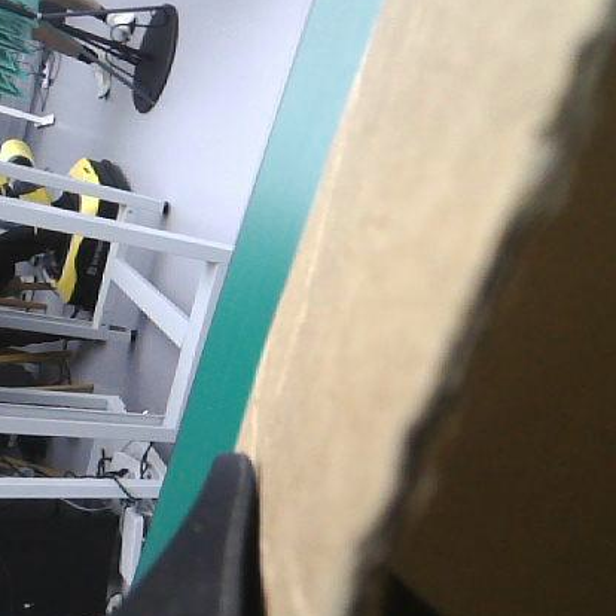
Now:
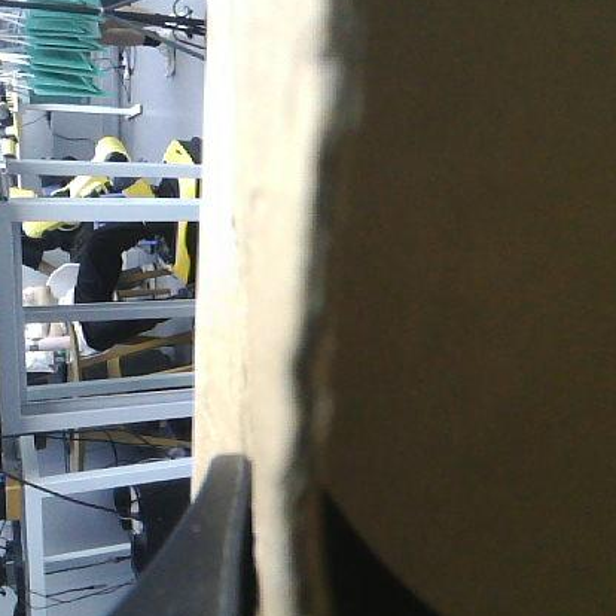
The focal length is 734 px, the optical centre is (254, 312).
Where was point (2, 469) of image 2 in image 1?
out of view
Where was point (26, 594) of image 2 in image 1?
out of view
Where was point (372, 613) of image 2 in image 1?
on the gripper
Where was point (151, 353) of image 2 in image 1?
[11, 367]
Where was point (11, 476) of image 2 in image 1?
out of view
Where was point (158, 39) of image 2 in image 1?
[92, 57]
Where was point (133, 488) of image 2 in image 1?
out of view
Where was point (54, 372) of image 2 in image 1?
out of view
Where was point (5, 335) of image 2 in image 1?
out of view
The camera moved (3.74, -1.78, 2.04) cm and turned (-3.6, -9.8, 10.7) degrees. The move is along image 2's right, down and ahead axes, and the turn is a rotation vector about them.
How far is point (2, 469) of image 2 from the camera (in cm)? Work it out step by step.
Same point in image 1: out of view, so can't triangulate
Depth ≈ 187.6 cm
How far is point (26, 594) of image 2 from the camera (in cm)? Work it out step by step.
Same point in image 1: out of view, so can't triangulate
Depth ≈ 198.3 cm
